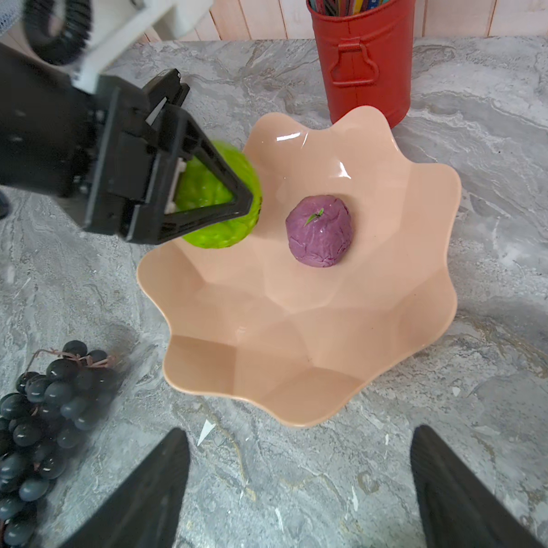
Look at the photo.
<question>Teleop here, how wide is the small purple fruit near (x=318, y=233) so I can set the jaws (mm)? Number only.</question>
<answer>54</answer>
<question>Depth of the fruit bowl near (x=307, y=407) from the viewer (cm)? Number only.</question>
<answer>18.1</answer>
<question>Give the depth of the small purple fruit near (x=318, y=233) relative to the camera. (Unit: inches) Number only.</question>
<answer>9.2</answer>
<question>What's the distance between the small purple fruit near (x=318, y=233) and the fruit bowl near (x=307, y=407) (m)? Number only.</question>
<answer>0.116</answer>
